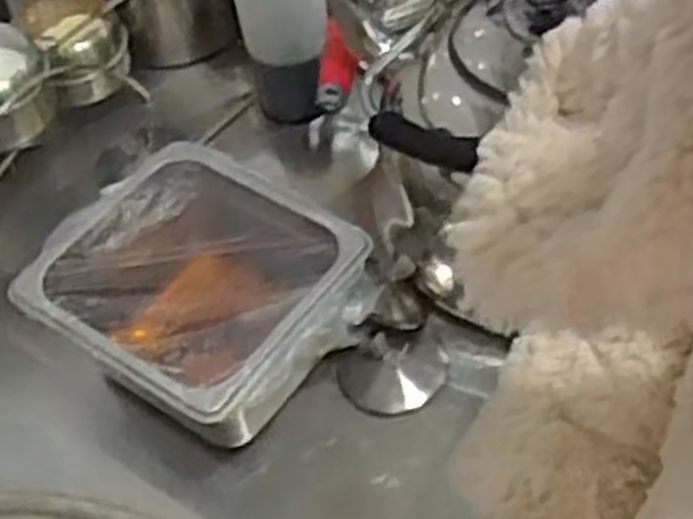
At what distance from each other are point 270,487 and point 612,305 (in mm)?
452

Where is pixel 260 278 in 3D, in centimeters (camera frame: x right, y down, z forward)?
(-5.4, 1.2, 64.7)

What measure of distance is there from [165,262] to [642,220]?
1.517ft

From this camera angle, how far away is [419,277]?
716 mm

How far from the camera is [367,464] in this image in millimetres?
650

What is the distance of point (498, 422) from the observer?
17.06 inches

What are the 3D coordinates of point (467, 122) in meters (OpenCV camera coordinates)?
(0.083, -0.094, 0.696)

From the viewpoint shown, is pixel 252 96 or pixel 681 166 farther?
pixel 252 96

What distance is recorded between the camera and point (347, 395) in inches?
26.94

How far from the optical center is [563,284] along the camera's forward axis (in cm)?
24.4

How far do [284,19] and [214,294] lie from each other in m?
0.256

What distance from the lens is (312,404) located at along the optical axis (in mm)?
680

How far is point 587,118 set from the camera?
264mm

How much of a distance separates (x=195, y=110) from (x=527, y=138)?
25.44 inches

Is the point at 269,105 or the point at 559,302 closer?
the point at 559,302

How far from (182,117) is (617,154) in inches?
26.70

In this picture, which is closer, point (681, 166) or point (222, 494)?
point (681, 166)

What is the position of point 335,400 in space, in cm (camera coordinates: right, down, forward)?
(-0.7, 9.4, 68.3)

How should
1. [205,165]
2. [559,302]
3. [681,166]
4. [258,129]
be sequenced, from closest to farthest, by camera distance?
[681,166] → [559,302] → [205,165] → [258,129]

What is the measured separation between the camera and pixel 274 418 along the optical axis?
66.9cm

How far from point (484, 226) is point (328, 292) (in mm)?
364

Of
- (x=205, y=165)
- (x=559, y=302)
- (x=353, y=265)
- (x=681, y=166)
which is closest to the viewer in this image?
(x=681, y=166)

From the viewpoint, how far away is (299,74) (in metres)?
0.827
